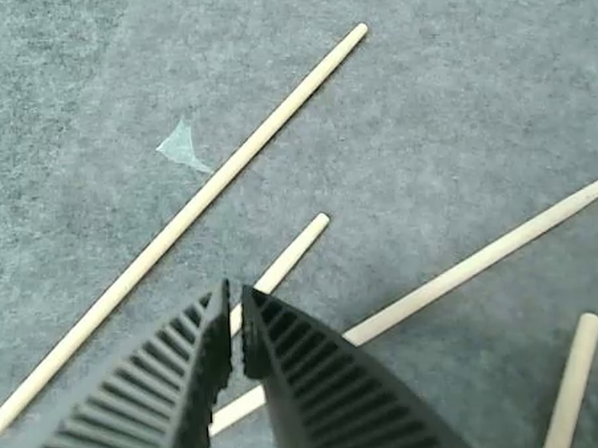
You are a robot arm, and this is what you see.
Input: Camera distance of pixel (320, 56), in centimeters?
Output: 22.6
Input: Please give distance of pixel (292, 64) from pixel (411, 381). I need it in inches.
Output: 4.8
